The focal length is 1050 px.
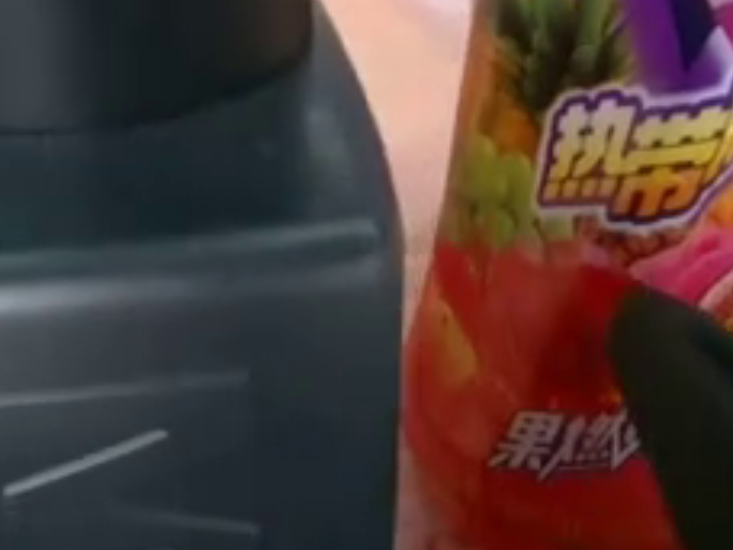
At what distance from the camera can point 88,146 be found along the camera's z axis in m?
0.062

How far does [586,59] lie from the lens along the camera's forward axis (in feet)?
0.429

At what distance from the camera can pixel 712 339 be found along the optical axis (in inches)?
4.74

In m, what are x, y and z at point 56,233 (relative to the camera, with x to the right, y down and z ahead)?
(-0.017, -0.002, 0.055)

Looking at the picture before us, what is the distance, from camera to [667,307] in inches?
5.06

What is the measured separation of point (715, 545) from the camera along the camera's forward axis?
109mm

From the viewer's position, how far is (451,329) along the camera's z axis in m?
0.159

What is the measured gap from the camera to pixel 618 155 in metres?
0.134

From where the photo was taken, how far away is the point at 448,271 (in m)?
0.157
